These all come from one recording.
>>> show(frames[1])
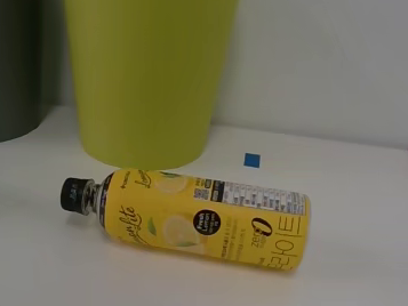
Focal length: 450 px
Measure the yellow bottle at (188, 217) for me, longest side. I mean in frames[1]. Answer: 0.204 metres
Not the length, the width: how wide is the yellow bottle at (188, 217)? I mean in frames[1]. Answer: 0.063 metres
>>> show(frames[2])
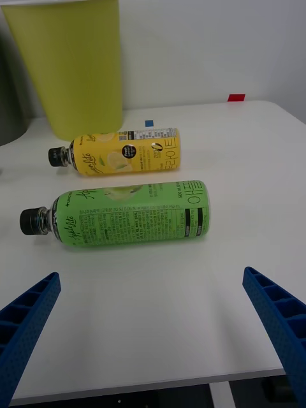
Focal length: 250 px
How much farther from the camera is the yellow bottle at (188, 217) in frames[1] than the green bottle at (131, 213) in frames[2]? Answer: 0.098 metres
